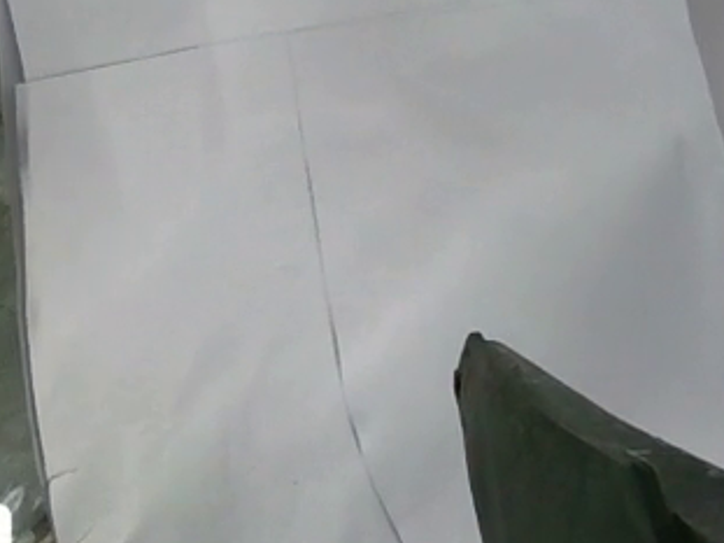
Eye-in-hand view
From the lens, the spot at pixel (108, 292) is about 19.1 centimetres away.
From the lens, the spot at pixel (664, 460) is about 9.8 centimetres away.
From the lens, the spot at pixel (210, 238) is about 21.5 centimetres away.
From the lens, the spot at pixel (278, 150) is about 23.1 centimetres away.
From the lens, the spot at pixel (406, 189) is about 27.1 centimetres away.
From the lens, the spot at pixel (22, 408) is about 26.6 centimetres away.
